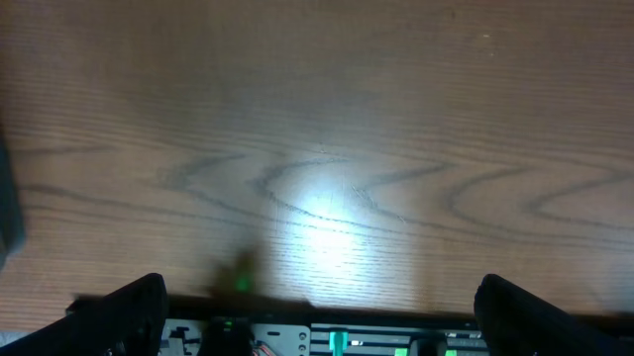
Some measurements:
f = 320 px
Q: Need the camera-distance difference: the surface at x=15, y=290 minus the surface at x=132, y=320. Report lengths in inches. Answer in a sentence.
A: The surface at x=15, y=290 is more remote from the camera than the surface at x=132, y=320 by 12.4 inches.
Q: Need the camera-distance difference: the surface at x=44, y=281 minus the surface at x=233, y=70. Report lengths in inches. Answer in a sentence.
A: The surface at x=44, y=281 is more remote from the camera than the surface at x=233, y=70 by 3.2 inches.
Q: Need the camera-distance difference: the surface at x=266, y=282 minus the surface at x=290, y=157. Report lengths in inches. Answer in a sentence.
A: The surface at x=266, y=282 is more remote from the camera than the surface at x=290, y=157 by 2.1 inches.
